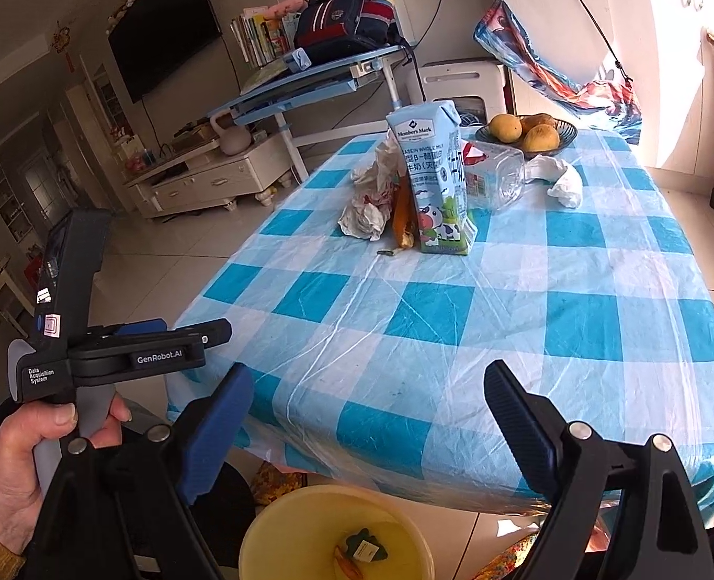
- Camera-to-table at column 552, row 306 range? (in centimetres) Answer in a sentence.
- From the viewpoint of this photo, the table at column 552, row 306 is 19.2 centimetres away.
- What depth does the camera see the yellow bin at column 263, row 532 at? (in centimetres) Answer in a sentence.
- The yellow bin at column 263, row 532 is at a depth of 29.3 centimetres.
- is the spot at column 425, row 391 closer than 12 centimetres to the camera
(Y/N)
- N
